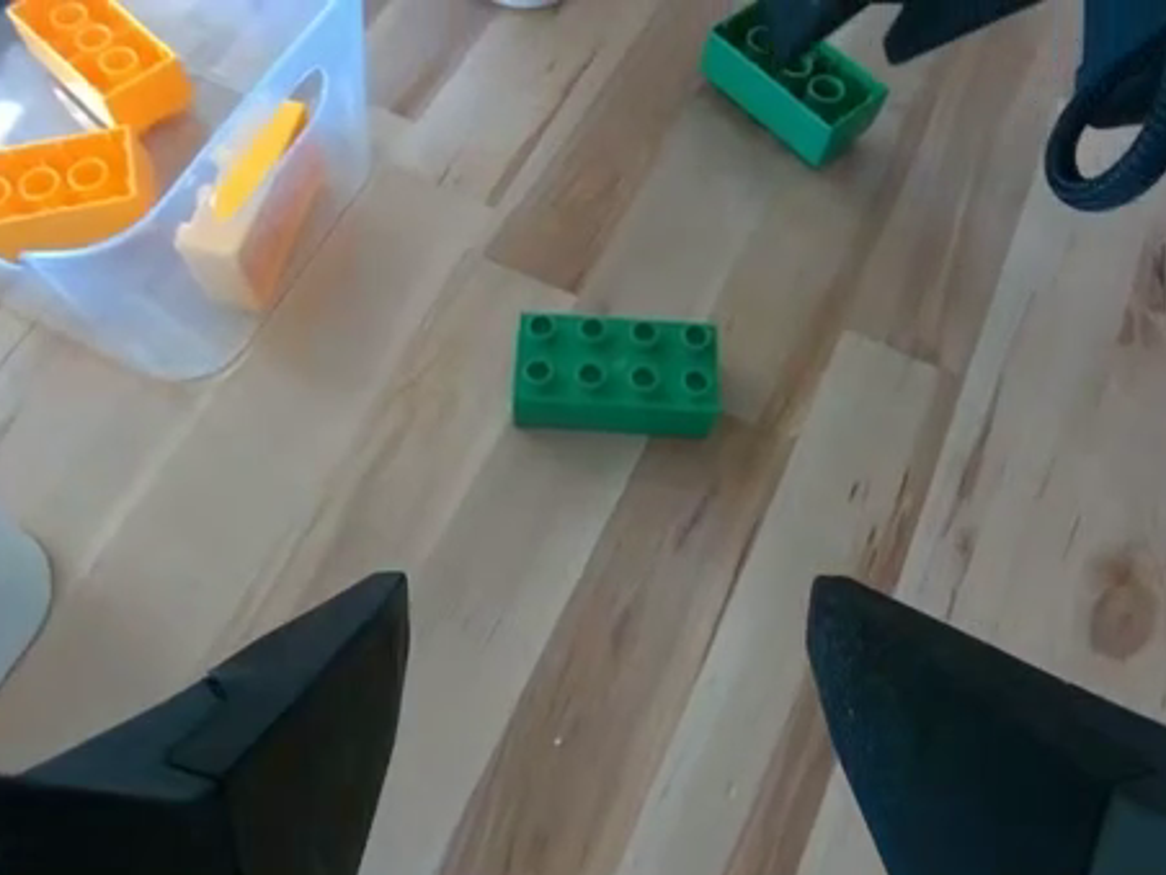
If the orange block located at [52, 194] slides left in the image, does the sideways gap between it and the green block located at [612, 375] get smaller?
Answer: no
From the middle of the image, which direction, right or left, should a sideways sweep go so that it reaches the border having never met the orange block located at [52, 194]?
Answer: right
